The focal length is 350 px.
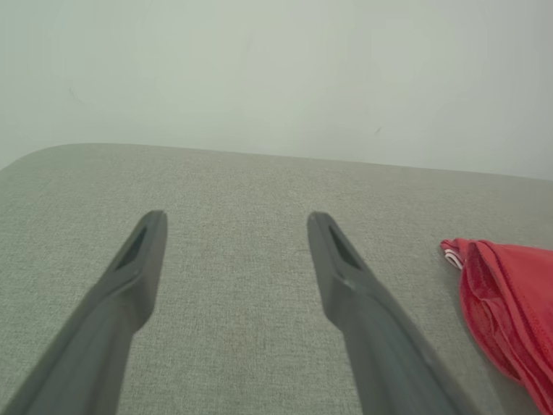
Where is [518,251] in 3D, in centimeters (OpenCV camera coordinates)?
(18.3, 3.4, 28.9)

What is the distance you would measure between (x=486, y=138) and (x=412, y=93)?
0.19 m

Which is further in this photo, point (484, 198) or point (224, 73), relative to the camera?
point (224, 73)

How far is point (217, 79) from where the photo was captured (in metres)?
0.65

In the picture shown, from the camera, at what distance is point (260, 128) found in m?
0.70

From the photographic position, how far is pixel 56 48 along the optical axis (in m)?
0.58

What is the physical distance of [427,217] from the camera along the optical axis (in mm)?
392

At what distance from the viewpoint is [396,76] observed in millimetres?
680

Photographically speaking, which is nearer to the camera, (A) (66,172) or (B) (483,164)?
(A) (66,172)

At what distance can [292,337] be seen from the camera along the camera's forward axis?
0.24 meters

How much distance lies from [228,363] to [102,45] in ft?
2.01

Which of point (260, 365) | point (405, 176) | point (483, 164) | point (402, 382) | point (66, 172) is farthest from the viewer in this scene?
point (483, 164)

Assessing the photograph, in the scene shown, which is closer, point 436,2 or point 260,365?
point 260,365

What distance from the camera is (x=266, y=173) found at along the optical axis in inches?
17.49

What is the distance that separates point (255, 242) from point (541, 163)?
75.6 centimetres

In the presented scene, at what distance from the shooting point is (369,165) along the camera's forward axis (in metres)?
0.52

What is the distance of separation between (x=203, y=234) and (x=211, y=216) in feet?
0.10

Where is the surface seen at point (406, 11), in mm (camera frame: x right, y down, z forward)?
(221, -336, 628)

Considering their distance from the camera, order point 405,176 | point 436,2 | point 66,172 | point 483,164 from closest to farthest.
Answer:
point 66,172 < point 405,176 < point 436,2 < point 483,164

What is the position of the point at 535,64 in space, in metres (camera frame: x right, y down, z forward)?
(0.474, -0.263, 0.697)

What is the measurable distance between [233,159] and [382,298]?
0.41 m

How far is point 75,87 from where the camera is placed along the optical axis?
619 millimetres

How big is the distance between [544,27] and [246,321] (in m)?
0.76
